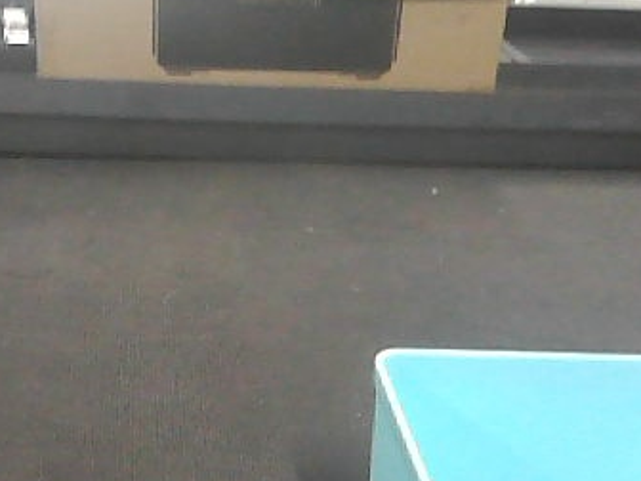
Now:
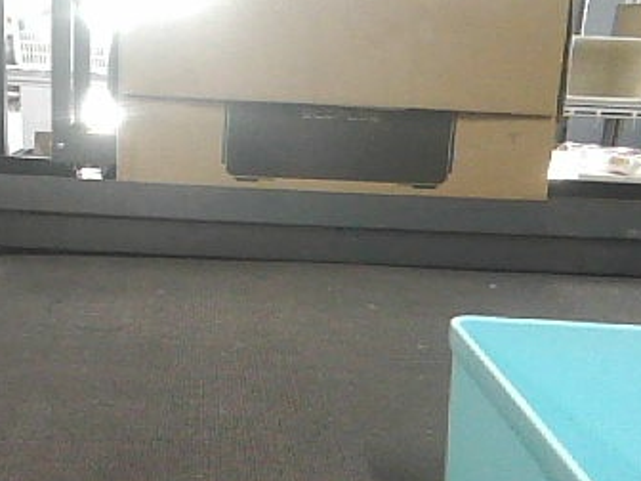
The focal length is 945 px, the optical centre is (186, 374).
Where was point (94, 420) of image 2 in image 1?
[20, 415]
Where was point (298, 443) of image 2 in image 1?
[227, 438]
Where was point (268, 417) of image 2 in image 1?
[198, 400]
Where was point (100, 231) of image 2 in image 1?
[24, 133]
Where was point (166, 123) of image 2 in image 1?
[90, 10]
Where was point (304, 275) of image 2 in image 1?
[241, 183]
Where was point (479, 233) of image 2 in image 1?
[424, 128]
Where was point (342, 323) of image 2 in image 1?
[278, 255]
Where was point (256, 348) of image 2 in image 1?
[188, 297]
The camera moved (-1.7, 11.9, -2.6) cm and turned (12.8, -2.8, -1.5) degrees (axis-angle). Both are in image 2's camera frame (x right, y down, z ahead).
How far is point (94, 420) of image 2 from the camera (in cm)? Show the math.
Same point in image 1: (20, 415)
Lens distortion: small
With the camera's turn undone = (20, 415) rotated by (-12.8, 2.8, 1.5) degrees = (59, 627)
Shift in y = 627 − 420 = 207 px
Pixels from centre = 627 − 374 = 253 px
Depth = (focal length × move down − pixels from centre × move ahead) ÷ shift = (945 × 11.9 − 253 × (-2.6)) ÷ 207 = (11245.5 − (-657.8)) ÷ 207 = 11903.3 ÷ 207 = 57.5 cm
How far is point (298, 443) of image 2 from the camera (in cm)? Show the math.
Same point in image 1: (227, 438)
Lens distortion: small
With the camera's turn undone = (227, 438) rotated by (-12.8, 2.8, 1.5) degrees = (272, 659)
Shift in y = 659 − 443 = 216 px
Pixels from centre = 659 − 374 = 285 px
Depth = (focal length × move down − pixels from centre × move ahead) ÷ shift = (945 × 11.9 − 285 × (-2.6)) ÷ 216 = (11245.5 − (-741)) ÷ 216 = 11986.5 ÷ 216 = 55.5 cm
